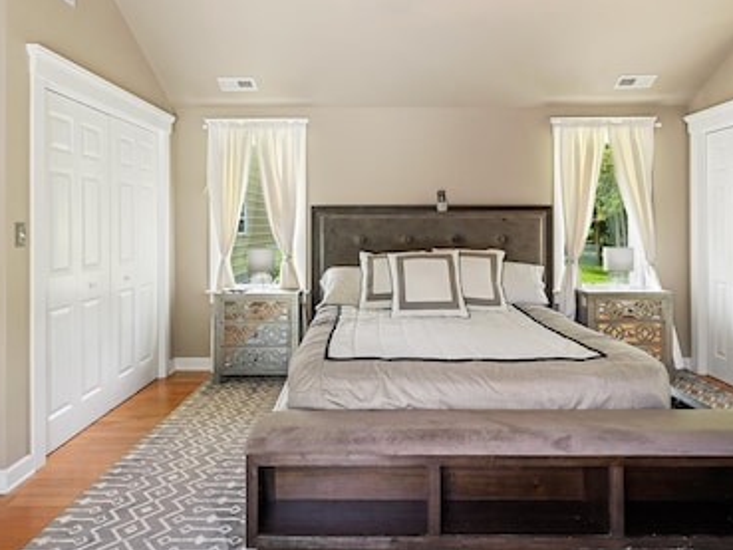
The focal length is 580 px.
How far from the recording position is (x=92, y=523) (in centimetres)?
266

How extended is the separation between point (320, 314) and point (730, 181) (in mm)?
3403

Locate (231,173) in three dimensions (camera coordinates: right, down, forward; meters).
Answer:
(-1.20, -0.92, 5.13)

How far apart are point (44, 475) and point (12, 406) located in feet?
1.43

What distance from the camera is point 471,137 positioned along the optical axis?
514cm

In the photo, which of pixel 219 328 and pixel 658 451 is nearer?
pixel 658 451

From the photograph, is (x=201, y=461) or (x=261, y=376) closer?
(x=201, y=461)

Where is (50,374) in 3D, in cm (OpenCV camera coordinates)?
(-180, 56, 340)

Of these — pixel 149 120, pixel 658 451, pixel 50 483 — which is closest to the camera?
pixel 658 451

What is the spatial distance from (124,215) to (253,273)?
4.16ft

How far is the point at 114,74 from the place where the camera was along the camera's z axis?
3993 millimetres

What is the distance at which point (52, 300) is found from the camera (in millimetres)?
3408

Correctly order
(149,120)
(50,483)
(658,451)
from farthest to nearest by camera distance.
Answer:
(149,120), (50,483), (658,451)

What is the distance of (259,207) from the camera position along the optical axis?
539 cm

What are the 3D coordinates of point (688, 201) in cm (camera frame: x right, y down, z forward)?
(290, -67, 512)

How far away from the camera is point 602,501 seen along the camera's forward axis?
240cm

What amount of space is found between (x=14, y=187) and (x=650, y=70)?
467 cm

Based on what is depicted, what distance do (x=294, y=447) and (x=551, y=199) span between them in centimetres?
371

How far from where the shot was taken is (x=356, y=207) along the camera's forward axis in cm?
511

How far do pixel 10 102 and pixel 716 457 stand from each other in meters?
3.54

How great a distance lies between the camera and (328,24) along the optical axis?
4.16 metres

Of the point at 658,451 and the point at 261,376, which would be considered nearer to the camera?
the point at 658,451

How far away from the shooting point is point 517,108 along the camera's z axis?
16.7ft
